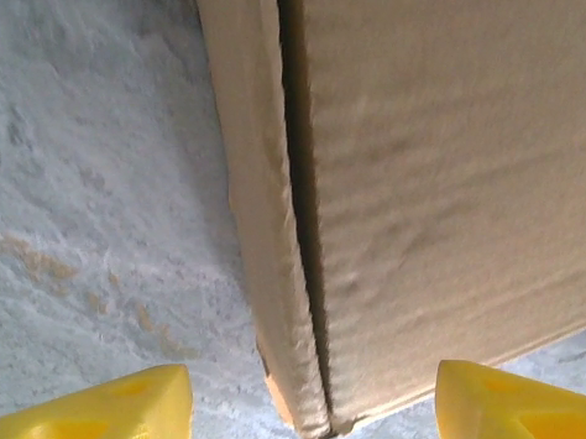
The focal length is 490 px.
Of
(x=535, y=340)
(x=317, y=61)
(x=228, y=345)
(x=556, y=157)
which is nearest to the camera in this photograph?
(x=317, y=61)

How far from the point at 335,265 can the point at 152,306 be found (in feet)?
0.259

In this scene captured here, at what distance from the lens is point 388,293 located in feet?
0.364

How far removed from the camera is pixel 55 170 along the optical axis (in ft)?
0.412

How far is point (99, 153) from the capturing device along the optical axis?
12.8 cm

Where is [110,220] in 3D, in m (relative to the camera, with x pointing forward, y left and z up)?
(0.138, 0.051, 0.000)

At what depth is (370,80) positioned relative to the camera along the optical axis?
0.085 meters

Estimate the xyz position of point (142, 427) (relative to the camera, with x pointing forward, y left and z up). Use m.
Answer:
(0.070, 0.021, -0.030)

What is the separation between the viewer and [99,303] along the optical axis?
149 millimetres

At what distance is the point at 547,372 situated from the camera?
271mm

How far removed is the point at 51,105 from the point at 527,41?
10.9cm

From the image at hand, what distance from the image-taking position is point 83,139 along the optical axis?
0.125 m

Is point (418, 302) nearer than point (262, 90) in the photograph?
No

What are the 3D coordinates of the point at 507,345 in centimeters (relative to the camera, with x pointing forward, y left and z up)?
(14.1, -6.3, -3.7)

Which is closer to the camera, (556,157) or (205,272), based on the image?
(556,157)

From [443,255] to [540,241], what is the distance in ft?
0.107

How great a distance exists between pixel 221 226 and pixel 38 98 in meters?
0.061

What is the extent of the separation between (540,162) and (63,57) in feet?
0.377

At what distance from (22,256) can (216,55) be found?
0.077 metres

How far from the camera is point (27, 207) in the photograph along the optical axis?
12.8 cm

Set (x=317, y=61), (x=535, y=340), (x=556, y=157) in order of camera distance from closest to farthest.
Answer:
(x=317, y=61)
(x=556, y=157)
(x=535, y=340)

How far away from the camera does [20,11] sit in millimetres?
107

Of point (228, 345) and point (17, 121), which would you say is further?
point (228, 345)
